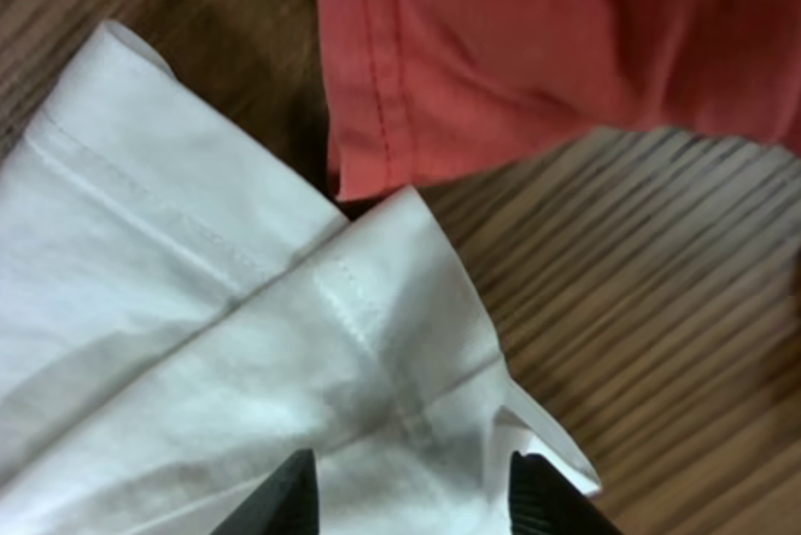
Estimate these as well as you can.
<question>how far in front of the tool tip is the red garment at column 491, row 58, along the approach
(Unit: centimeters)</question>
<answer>1.8cm</answer>
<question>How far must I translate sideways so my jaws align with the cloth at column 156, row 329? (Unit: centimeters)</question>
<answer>5.7cm left</answer>
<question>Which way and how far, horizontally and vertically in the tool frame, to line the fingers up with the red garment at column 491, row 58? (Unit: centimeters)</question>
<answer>1.0cm right; 6.6cm up</answer>
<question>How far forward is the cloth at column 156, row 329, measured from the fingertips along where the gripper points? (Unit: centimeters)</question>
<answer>2.8cm</answer>
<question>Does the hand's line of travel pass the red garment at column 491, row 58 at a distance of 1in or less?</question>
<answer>no</answer>
